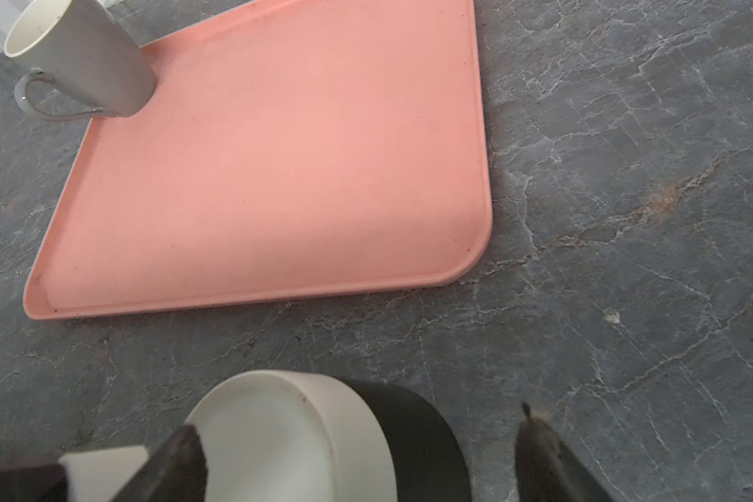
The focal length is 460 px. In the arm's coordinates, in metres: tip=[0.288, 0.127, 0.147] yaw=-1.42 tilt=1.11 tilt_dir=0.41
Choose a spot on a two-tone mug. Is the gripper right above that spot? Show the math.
Two-tone mug: pixel (293, 489)
Where the gripper would land: (496, 481)
Gap right in the picture ≈ -0.037 m
Gap up in the picture ≈ -0.004 m
Picture right, in the arm's axes = (cos(yaw), sin(yaw)) = (cos(-1.42), sin(-1.42)) = (0.150, -0.989)
Picture up, in the arm's axes = (-sin(yaw), cos(yaw)) = (0.989, 0.150)
Move = gap right × picture right + gap up × picture up = -0.037 × (0.150, -0.989) + (-0.004) × (0.989, 0.150) = (-0.010, 0.036) m
New position = tip + move = (0.288, 0.127) + (-0.010, 0.036) = (0.278, 0.163) m
Distance to move = √((-0.010)² + 0.036²) = 0.037 m
Lined up (within 0.02 m)? 0.037 ≥ 0.02, so no
